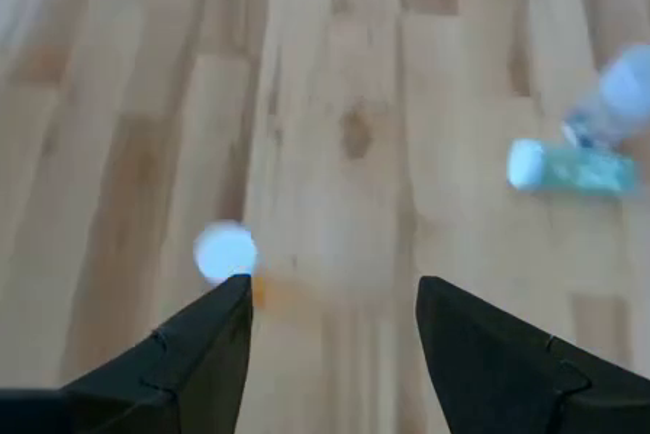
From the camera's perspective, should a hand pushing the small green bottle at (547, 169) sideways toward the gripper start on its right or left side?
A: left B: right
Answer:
B
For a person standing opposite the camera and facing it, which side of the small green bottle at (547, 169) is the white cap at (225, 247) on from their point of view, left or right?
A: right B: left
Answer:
A
